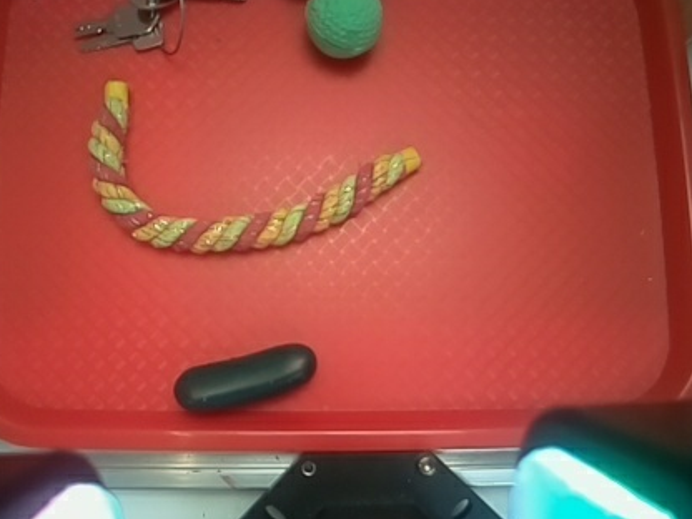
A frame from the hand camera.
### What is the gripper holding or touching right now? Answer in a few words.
It doesn't appear to hold anything.

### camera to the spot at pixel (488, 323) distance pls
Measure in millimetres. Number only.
291

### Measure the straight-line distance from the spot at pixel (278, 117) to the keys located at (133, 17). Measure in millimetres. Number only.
102

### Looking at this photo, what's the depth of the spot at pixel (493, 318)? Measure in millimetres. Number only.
292

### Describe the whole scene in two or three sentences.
A red plastic tray with a textured surface holds a few small items: a bunch of keys, a green textured ball, a curved twisted rope-like object in red, yellow and green, and a dark rounded oblong object. Below the tray there is a silver metal rail, with black gripper parts along the bottom of the view.

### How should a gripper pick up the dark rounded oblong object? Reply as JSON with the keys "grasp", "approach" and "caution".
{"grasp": "pinch across the narrow width near the middle", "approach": "from above, with the fingers on either side of its long sides", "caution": "its smooth rounded surface may roll or slip, so close slowly and evenly"}

